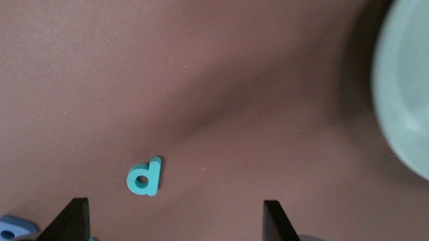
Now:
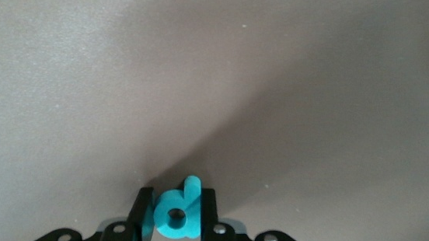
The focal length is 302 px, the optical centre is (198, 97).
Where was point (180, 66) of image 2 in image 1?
[146, 89]
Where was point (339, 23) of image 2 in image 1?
[249, 66]
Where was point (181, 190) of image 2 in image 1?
[147, 165]
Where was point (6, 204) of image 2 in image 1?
[31, 172]
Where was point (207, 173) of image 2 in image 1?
[163, 158]
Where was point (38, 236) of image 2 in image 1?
[52, 194]
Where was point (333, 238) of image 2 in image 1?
[249, 204]
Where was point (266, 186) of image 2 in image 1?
[203, 168]
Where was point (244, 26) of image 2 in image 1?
[187, 66]
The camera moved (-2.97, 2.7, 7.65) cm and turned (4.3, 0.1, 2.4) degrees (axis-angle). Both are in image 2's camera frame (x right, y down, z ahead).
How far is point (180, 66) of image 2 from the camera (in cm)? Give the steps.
Same point in image 1: (146, 89)
Lens distortion: small
Corrected for the turn = (146, 89) rotated by (-4.3, -0.1, -2.4) degrees = (146, 114)
Disparity in y = 114 - 66 = 48 px
Pixels from centre = 114 - 97 = 17 px
Depth = (focal length × move down - pixels from centre × move ahead) / disparity = (302 × 2.7 - 17 × 7.65) / 48 = (815.4 - 130.05) / 48 = 685.35 / 48 = 14.3 cm
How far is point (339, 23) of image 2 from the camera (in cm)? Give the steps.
Same point in image 1: (249, 66)
Lens distortion: small
Corrected for the turn = (249, 66) rotated by (-4.3, -0.1, -2.4) degrees = (247, 87)
Disparity in x = 247 - 339 = -92 px
Pixels from centre = 247 - 198 = 49 px
Depth = (focal length × move right - pixels from centre × move ahead) / disparity = (302 × (-2.97) - 49 × 7.65) / (-92) = (-896.94 - 374.85) / (-92) = -1271.79 / (-92) = 13.8 cm
